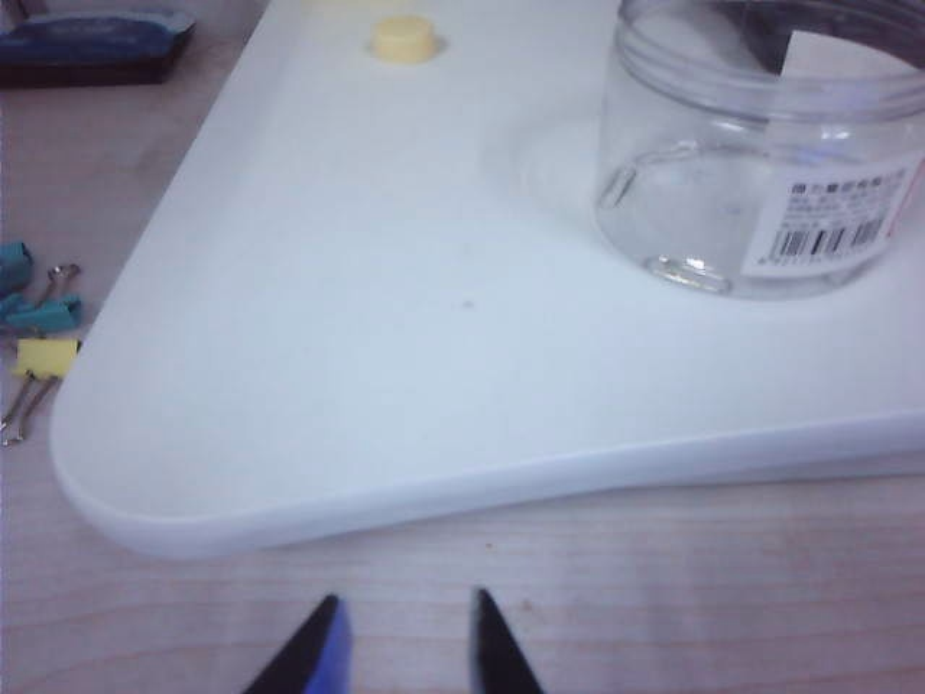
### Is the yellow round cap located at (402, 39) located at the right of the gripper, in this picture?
no

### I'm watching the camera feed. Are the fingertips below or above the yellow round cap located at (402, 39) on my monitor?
below

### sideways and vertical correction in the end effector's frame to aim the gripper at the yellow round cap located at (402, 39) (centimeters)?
3.0 left; 5.5 up

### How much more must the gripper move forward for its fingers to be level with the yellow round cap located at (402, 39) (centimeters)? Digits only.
30.3

